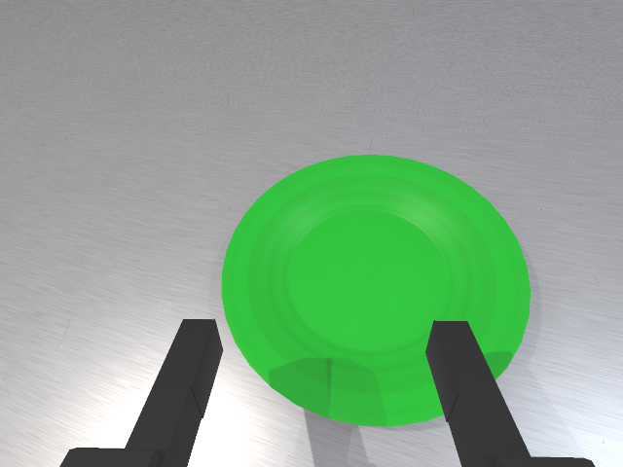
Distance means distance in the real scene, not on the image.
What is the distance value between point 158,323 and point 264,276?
75mm

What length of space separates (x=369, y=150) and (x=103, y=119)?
284 mm

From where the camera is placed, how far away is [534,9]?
379 millimetres

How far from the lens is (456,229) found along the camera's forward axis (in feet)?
0.708

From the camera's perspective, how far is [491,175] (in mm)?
251

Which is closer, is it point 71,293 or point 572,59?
point 71,293

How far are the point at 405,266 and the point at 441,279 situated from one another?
0.023m

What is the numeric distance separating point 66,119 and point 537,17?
0.528 meters

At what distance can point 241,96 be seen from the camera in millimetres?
348

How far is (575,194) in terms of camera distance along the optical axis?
0.765ft

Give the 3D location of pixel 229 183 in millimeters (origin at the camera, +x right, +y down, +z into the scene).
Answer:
(-69, -42, 279)

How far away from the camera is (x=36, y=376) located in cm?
20.4

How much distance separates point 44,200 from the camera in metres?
0.293

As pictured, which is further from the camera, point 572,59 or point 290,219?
point 572,59

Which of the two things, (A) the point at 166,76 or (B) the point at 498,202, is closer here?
(B) the point at 498,202

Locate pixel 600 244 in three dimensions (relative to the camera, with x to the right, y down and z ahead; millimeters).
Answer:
(181, 7, 210)

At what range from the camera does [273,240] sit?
0.745 feet
